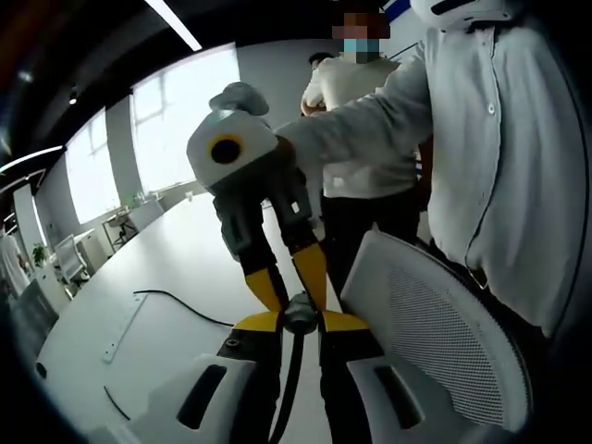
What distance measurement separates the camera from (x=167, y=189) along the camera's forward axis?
2191 mm

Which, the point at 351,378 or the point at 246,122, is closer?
the point at 351,378

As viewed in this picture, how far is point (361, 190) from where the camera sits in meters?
0.628

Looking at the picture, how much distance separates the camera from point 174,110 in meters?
1.880

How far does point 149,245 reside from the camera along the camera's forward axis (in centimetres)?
83.4

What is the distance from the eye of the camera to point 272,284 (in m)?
0.139

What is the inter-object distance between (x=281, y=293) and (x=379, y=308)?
220 mm

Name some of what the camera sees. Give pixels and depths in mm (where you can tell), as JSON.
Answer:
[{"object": "mesh chair", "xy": [435, 333]}, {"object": "person", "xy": [370, 139]}, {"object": "gland", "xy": [299, 313], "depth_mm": 119}]

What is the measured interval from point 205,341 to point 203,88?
2694 millimetres

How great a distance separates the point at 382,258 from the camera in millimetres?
298

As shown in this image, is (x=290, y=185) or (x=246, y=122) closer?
(x=246, y=122)

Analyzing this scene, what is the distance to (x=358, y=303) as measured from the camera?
13.04 inches

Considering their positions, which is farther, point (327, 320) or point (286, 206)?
point (286, 206)

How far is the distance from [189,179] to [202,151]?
257.8 cm

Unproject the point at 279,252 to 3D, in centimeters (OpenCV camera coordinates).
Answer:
(-6.1, 9.2, 60.7)

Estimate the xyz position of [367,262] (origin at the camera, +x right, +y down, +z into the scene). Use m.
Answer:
(0.122, 0.069, 0.330)

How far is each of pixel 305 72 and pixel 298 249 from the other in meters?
2.539

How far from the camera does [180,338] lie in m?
0.318
